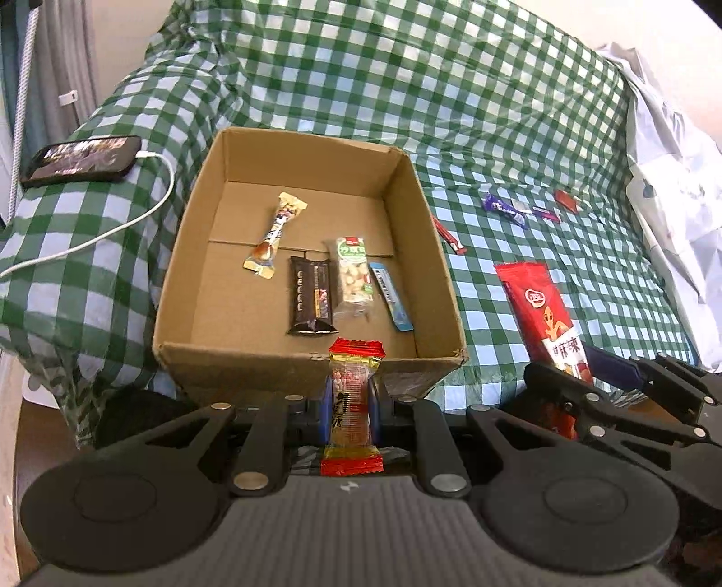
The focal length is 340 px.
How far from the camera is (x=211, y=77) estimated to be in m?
0.49

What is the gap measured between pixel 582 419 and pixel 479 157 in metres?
0.75

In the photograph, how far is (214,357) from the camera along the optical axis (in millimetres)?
247

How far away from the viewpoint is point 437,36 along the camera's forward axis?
0.54m

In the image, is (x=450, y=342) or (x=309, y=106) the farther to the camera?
(x=309, y=106)

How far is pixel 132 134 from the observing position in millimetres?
324

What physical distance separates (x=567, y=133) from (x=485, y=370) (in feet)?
2.45

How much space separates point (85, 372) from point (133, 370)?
6.2 centimetres

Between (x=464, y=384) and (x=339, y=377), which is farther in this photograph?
(x=464, y=384)

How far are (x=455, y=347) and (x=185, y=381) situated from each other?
25.9 centimetres

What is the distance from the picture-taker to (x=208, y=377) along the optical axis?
277 millimetres

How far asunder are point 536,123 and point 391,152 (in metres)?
0.53

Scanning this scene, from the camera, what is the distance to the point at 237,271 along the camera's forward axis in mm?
401

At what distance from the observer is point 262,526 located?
46mm

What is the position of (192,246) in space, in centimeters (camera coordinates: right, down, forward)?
(-17.3, -6.0, 33.3)

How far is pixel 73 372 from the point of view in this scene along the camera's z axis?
0.22m

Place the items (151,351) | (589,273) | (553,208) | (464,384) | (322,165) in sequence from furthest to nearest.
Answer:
(553,208)
(589,273)
(322,165)
(464,384)
(151,351)

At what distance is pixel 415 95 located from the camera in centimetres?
63.4

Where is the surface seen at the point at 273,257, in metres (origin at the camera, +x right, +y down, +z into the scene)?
(-0.097, -0.055, 0.408)

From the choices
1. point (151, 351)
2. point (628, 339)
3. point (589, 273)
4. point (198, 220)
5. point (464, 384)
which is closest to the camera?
point (151, 351)

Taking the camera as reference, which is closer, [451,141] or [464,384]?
[464,384]

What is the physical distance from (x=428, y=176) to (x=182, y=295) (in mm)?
539

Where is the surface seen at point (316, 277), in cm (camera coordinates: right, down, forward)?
(-4.2, -2.9, 40.5)
